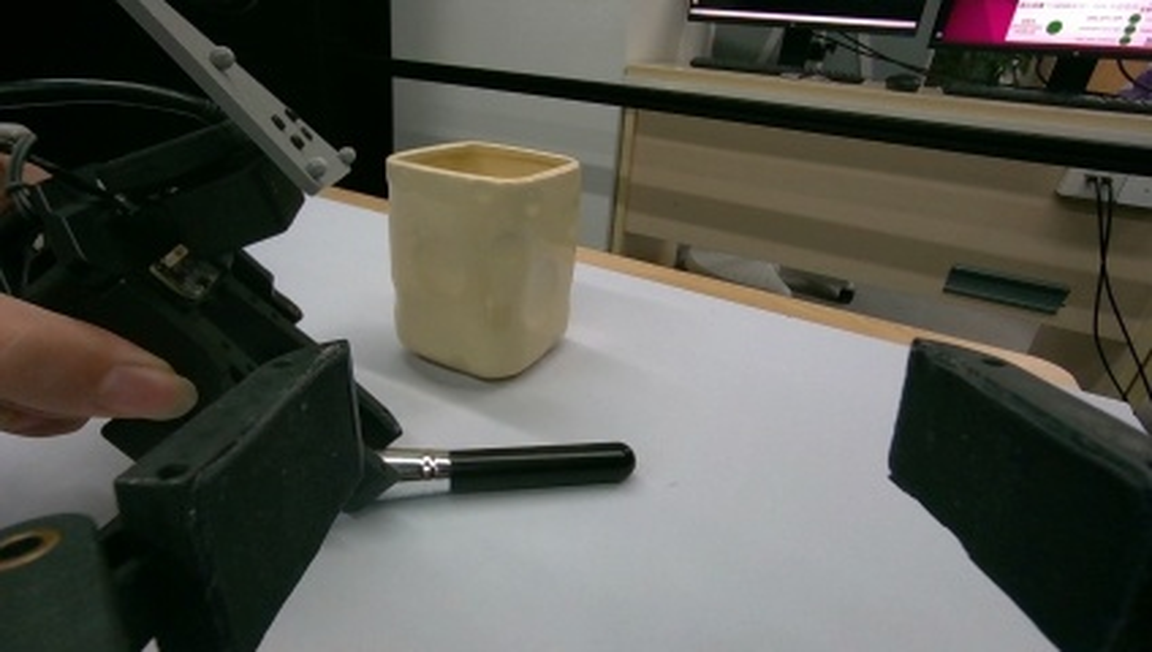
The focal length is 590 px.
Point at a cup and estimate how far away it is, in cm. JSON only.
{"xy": [482, 196], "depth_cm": 26.8}
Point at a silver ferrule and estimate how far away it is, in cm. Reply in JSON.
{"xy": [422, 465], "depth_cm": 23.2}
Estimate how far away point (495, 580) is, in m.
0.204
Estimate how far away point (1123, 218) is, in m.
1.101
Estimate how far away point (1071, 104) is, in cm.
128.3
